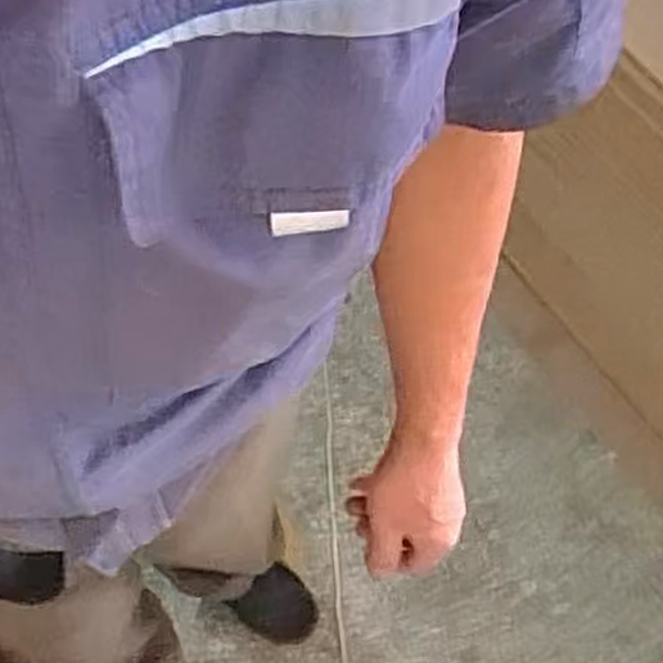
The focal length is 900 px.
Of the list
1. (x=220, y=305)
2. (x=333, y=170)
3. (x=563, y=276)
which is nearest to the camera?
(x=333, y=170)

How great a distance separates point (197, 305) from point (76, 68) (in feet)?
0.322

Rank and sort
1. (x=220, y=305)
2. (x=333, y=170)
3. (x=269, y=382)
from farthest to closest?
(x=269, y=382) → (x=220, y=305) → (x=333, y=170)

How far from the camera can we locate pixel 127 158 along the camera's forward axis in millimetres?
251

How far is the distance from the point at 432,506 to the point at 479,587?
0.847 meters

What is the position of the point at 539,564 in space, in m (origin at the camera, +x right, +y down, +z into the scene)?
(0.333, 0.376, 1.420)

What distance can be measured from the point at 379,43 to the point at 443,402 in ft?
1.139

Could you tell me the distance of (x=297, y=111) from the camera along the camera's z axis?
10.63 inches

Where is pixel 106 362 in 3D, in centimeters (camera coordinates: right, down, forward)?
(-8.7, 1.3, 34.4)

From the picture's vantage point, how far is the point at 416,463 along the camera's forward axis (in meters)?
0.599

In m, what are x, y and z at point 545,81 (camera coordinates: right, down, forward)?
(0.093, -0.108, 0.407)

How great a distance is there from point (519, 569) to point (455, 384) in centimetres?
93.0

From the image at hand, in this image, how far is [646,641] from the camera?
1.361 metres

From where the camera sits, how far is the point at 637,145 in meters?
1.294

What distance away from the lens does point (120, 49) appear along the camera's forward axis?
0.793ft

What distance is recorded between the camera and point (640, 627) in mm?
1373

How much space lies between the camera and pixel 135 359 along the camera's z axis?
13.54 inches

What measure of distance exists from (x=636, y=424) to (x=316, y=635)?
65.2cm

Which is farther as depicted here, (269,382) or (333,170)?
(269,382)

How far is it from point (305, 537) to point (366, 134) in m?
1.213

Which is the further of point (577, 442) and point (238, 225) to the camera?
point (577, 442)

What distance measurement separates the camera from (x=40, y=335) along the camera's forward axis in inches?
12.52

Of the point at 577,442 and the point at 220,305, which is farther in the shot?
the point at 577,442
